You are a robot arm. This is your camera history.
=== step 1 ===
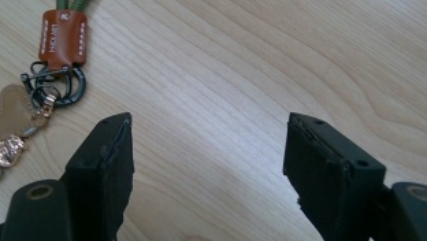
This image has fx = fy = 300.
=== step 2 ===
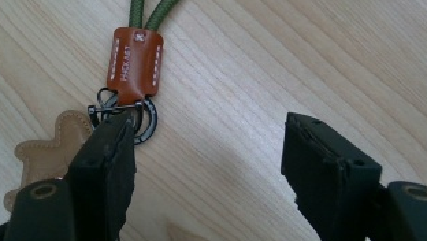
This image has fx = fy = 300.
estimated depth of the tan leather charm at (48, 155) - 5.5 inches
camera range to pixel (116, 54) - 5.7 inches
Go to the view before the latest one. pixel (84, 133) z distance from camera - 6.4 inches
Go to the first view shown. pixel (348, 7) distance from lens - 7.7 inches
